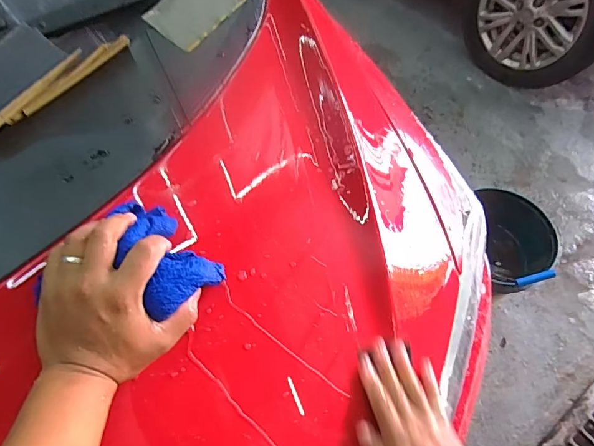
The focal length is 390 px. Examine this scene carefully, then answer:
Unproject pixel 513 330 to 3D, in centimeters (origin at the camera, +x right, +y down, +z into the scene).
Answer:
(71.1, 36.1, 130.6)

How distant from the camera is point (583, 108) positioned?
1882 millimetres

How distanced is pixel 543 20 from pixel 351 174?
170.8 centimetres

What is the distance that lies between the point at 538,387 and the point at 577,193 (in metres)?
0.82

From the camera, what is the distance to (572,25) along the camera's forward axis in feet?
5.46

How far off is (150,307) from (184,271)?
4.2 centimetres

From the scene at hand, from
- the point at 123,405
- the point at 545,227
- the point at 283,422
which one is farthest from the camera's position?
the point at 545,227

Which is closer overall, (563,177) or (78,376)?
(78,376)

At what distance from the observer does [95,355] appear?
0.31 metres

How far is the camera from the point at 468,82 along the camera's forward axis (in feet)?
6.50

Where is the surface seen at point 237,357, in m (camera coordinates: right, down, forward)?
(-0.062, 0.139, 0.390)

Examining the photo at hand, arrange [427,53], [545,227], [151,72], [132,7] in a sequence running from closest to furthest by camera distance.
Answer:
[151,72], [132,7], [545,227], [427,53]

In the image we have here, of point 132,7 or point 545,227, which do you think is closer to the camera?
point 132,7

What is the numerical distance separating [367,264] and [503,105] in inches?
68.52

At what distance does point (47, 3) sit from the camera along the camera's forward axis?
1.735 feet

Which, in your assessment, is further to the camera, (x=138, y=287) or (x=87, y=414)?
(x=138, y=287)

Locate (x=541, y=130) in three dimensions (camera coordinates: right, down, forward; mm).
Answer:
(1057, -390, 1814)

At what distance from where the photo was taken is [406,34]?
221.7 cm

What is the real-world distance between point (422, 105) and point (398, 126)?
1362 mm

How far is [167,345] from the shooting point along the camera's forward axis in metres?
0.35

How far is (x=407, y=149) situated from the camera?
58.4cm

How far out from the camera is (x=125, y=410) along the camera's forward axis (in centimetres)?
35.0

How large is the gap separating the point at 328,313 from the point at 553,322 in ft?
3.98
